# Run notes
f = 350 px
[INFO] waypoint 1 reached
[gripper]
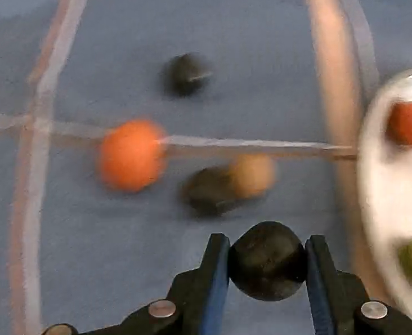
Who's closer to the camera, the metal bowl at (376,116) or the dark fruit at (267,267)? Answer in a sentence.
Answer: Between the metal bowl at (376,116) and the dark fruit at (267,267), the lens is nearest to the dark fruit.
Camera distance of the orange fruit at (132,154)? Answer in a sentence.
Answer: Looking through the camera, the orange fruit at (132,154) is about 0.169 m away.
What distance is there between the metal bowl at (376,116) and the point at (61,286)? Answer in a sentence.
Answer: As the crow flies, the metal bowl at (376,116) to the point at (61,286) is 0.211 m.
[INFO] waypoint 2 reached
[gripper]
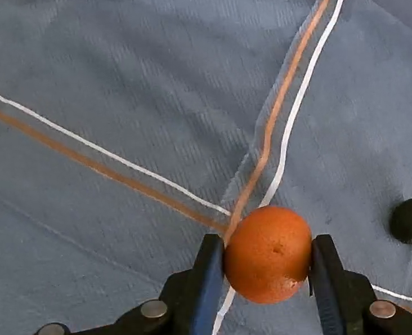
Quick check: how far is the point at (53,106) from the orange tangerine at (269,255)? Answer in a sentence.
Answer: The orange tangerine at (269,255) lies at a distance from the point at (53,106) of about 0.113 m.
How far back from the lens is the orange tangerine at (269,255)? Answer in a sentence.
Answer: From the lens, the orange tangerine at (269,255) is about 0.105 m away.
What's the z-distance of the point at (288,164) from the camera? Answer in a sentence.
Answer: From where the picture was taken, the point at (288,164) is about 0.162 m away.
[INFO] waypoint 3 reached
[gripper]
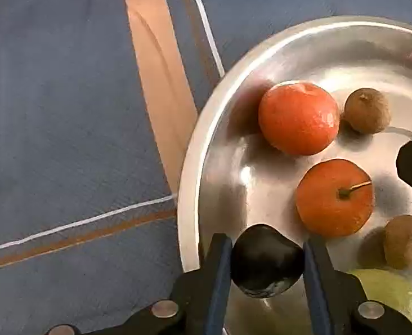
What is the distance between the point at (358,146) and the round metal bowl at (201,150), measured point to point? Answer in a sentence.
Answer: The real-world distance between the point at (358,146) and the round metal bowl at (201,150) is approximately 0.092 m.
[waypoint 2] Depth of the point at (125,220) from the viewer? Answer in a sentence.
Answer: The depth at the point at (125,220) is 0.144 m.
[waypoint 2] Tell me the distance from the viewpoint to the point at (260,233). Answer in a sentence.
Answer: The camera sees the point at (260,233) at a depth of 0.107 m.
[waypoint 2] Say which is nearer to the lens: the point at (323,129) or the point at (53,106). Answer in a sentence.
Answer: Of the two, the point at (323,129) and the point at (53,106), the one nearest the camera is the point at (53,106).
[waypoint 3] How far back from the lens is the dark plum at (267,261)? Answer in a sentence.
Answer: From the lens, the dark plum at (267,261) is about 0.107 m away.
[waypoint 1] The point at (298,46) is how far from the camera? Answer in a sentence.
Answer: As far as I can tell, the point at (298,46) is 0.241 m from the camera.
